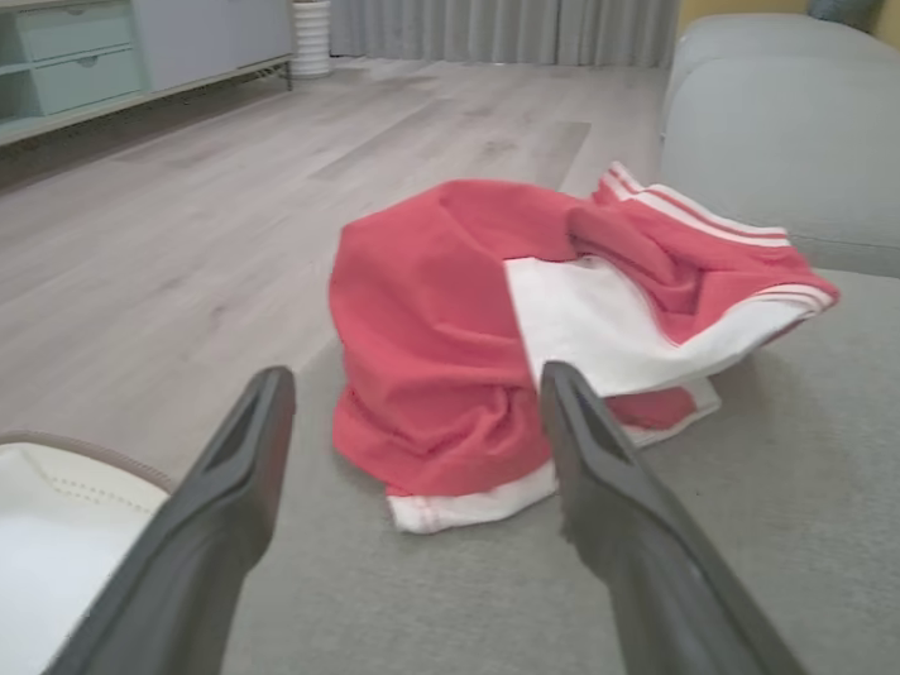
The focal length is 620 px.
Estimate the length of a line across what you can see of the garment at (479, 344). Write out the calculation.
Actual size ≈ 22.9 cm
Edge pixels: (335, 417), (728, 219)
Size in pixels = √((728 − 335)² + (417 − 219)²) = 440 px
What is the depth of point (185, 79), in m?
2.314
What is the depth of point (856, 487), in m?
0.249
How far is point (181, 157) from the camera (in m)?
2.069
